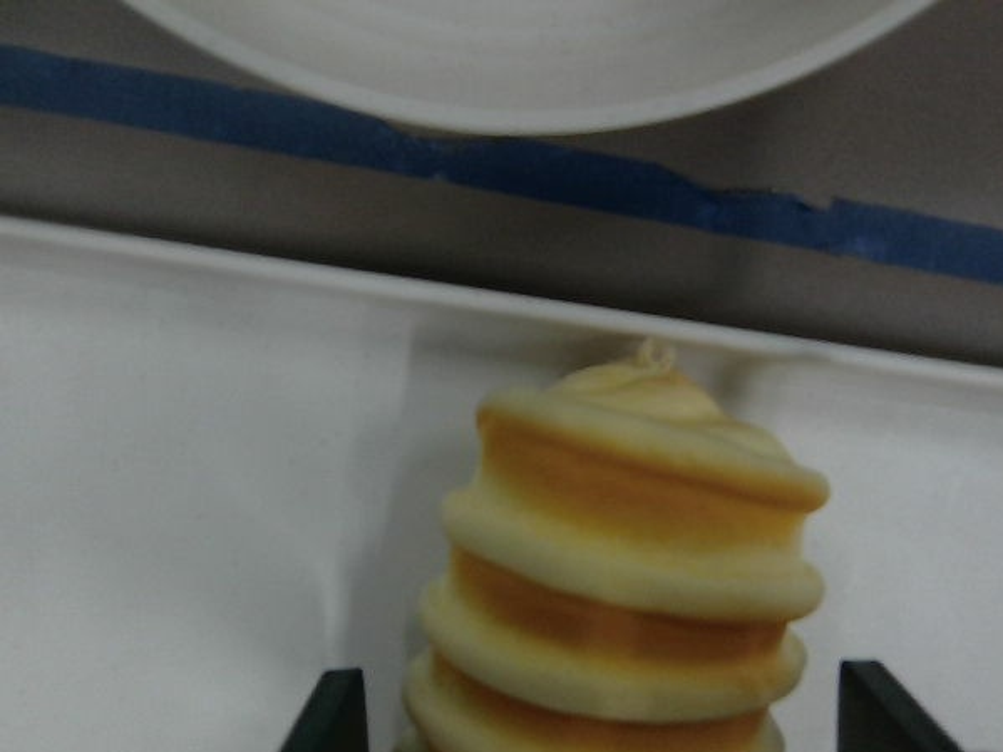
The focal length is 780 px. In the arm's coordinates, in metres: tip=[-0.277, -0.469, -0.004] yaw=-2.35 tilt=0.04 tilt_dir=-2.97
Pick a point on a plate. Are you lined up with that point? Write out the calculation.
Plate: at (456, 66)
Spot straight below the gripper: (596, 682)
Gap right in the image: about -0.023 m
Gap up in the image: about 0.115 m
Image right, in the arm's axes = (cos(yaw), sin(yaw)) = (cos(-2.35), sin(-2.35)) = (-0.703, -0.711)
Image up, in the arm's axes = (-sin(yaw), cos(yaw)) = (0.711, -0.703)
Move = gap right * image right + gap up * image up = -0.023 * (-0.703, -0.711) + 0.115 * (0.711, -0.703) = (0.098, -0.064) m
Goal = tip + move = (-0.277, -0.469) + (0.098, -0.064) = (-0.179, -0.533) m
Length of the move = sqrt(0.098^2 + (-0.064)^2) = 0.117 m
Lined up (within 0.02 m)? 0.117 >= 0.02, so no
